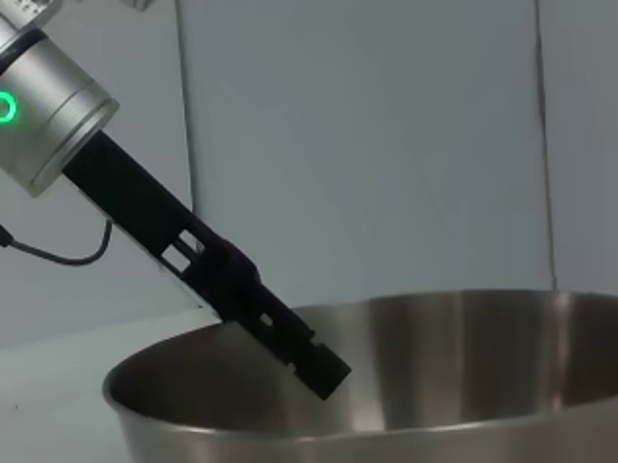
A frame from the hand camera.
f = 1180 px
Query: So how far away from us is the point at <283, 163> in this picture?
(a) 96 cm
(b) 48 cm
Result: (a)
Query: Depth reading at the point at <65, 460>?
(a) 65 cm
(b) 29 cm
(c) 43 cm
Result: (a)
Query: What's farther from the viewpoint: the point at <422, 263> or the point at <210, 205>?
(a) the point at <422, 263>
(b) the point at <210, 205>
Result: (b)
